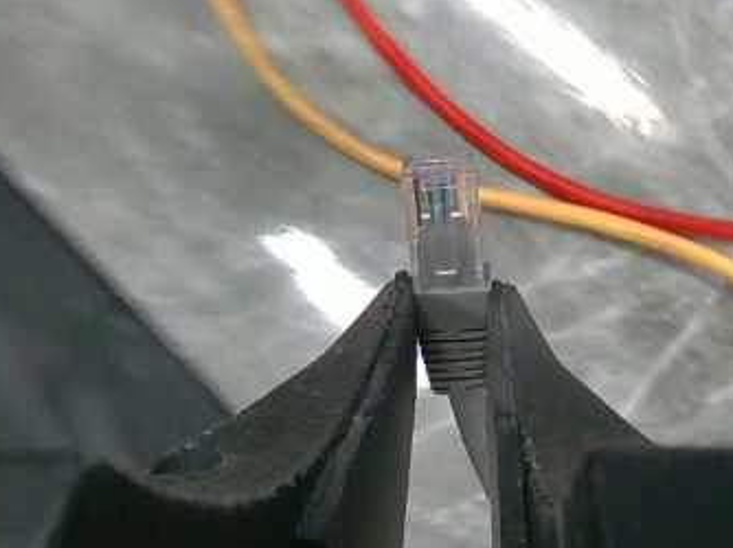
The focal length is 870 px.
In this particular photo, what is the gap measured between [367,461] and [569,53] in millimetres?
201

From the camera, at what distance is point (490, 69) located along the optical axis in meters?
0.266

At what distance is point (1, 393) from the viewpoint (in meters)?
0.308

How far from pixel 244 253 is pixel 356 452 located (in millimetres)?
210

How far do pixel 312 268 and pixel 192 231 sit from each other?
44 millimetres

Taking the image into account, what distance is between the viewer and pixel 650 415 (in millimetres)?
249

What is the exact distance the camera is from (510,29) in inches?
10.44

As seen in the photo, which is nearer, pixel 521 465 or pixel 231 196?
pixel 521 465

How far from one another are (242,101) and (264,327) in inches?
2.95

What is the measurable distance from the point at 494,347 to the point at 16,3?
27.0 cm

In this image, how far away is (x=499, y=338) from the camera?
0.117 m

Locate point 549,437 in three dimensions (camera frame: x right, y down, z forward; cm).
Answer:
(1.8, 1.6, 8.4)

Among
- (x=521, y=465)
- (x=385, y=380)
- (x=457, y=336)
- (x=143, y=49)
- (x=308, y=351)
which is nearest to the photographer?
(x=521, y=465)

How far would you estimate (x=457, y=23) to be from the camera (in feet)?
0.886

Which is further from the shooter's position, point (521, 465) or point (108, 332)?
point (108, 332)

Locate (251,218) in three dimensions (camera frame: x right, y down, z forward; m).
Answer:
(-0.037, -0.019, 0.288)

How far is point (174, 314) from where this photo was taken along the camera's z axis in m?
0.295

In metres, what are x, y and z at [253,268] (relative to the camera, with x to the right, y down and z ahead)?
(-0.036, -0.002, 0.287)

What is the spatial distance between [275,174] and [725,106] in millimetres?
144

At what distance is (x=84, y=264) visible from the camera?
11.96 inches

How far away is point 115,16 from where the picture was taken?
306mm

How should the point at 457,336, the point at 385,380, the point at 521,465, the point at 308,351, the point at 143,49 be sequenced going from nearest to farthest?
the point at 521,465 < the point at 385,380 < the point at 457,336 < the point at 308,351 < the point at 143,49

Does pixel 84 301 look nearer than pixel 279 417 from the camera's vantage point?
No
